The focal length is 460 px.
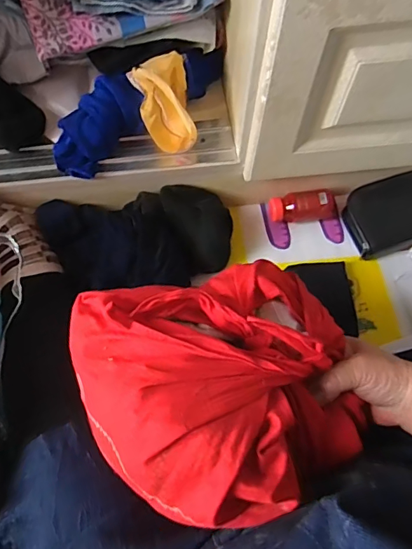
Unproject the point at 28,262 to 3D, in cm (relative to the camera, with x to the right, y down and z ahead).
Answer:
(-24.2, -1.6, 61.2)

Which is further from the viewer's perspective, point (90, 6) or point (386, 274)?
point (386, 274)

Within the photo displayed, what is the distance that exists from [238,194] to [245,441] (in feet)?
1.484

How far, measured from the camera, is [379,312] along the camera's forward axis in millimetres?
701

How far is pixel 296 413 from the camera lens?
42.7 cm

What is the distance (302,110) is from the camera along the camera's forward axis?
58.9cm

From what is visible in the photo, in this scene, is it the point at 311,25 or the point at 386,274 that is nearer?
the point at 311,25

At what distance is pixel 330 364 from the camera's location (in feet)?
1.483

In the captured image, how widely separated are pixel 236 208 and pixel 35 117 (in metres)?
0.352

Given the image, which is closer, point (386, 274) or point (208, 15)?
point (208, 15)

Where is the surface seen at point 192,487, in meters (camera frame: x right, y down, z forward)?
(-0.011, 0.166, 0.356)

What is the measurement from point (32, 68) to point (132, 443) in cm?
56.0

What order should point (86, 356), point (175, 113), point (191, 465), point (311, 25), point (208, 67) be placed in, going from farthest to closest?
point (208, 67) → point (175, 113) → point (311, 25) → point (86, 356) → point (191, 465)

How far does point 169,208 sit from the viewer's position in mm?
670

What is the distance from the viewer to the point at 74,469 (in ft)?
1.423

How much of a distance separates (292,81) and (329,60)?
0.043m

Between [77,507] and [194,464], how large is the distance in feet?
0.481

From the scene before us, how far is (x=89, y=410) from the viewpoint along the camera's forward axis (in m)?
0.396

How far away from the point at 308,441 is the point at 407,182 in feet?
1.494

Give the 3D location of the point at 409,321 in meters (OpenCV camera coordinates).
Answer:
(0.290, 0.068, 0.694)

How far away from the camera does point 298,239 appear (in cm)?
75.6

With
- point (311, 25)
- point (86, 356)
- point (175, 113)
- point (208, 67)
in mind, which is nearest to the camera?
point (86, 356)

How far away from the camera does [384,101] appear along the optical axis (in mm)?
597
